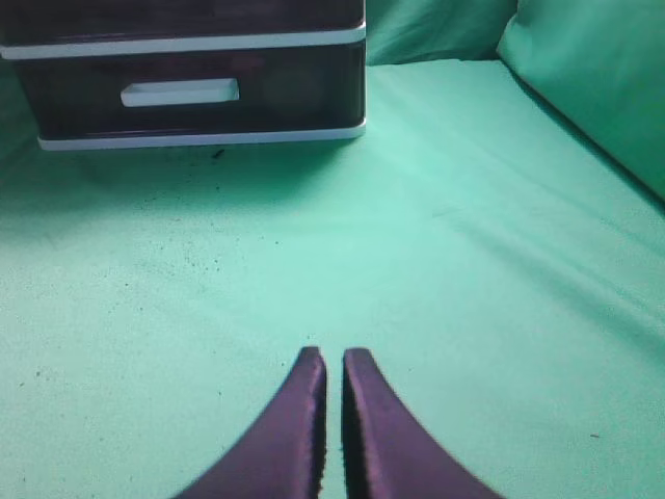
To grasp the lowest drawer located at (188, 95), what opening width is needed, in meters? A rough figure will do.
0.08 m
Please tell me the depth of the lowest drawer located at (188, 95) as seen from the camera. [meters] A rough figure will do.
0.46 m
